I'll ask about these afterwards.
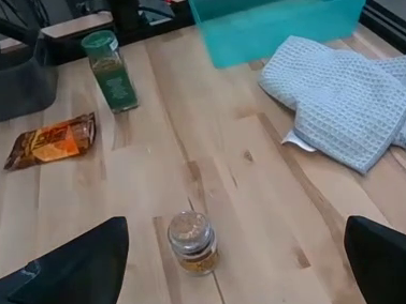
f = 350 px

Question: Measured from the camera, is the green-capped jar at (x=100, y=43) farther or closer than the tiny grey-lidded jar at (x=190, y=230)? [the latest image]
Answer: farther

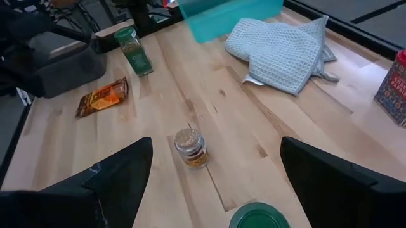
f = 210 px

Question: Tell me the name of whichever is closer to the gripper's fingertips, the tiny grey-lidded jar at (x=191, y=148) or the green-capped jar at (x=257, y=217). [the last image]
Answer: green-capped jar

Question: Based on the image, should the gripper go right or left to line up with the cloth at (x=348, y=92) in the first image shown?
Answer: right

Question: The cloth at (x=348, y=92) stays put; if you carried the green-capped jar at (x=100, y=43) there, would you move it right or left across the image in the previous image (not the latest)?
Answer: right

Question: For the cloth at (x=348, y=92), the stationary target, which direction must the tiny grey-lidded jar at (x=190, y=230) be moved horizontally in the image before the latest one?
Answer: right

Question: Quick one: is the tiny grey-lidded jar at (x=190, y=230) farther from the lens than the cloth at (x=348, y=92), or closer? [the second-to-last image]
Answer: closer

